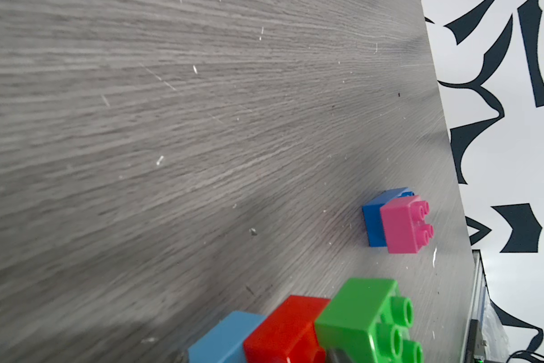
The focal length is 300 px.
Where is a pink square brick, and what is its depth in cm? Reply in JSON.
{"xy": [409, 233], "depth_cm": 20.5}
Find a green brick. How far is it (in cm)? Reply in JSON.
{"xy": [364, 323], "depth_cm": 8.6}
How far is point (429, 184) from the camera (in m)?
0.400
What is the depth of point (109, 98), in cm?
9.5
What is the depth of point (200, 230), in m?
0.114
